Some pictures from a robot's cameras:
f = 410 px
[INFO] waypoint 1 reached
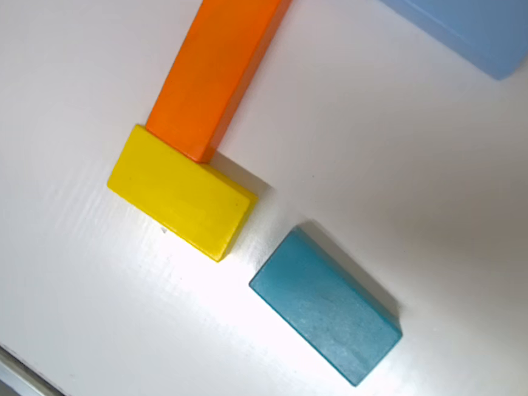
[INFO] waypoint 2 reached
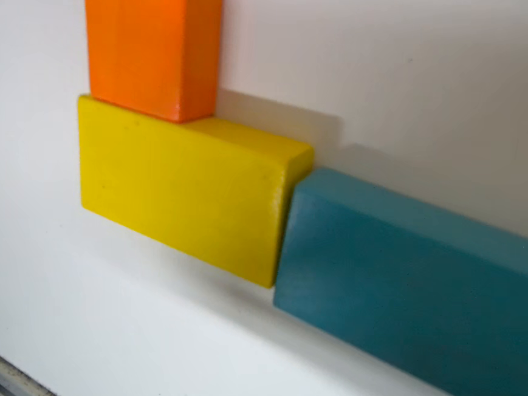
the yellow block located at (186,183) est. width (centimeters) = 3.1
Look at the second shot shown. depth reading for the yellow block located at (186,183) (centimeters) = 9.6
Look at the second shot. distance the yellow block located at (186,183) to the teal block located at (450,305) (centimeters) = 6.0
